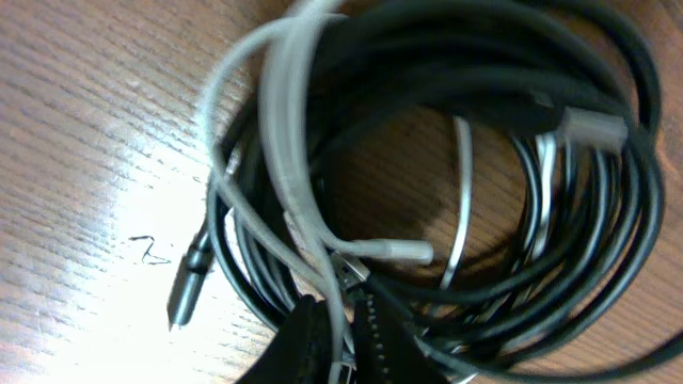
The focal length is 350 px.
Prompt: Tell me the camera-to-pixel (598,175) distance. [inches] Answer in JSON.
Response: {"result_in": 4.1}

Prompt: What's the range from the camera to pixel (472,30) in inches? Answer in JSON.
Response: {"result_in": 3.5}

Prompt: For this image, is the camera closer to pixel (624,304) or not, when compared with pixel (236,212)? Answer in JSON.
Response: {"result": false}

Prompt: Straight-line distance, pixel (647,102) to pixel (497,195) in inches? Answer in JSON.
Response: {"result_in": 2.0}

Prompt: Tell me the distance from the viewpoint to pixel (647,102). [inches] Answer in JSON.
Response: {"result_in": 4.0}

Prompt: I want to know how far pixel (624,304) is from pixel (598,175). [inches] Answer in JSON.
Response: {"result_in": 3.1}

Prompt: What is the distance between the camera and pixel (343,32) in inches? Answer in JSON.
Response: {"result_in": 3.4}

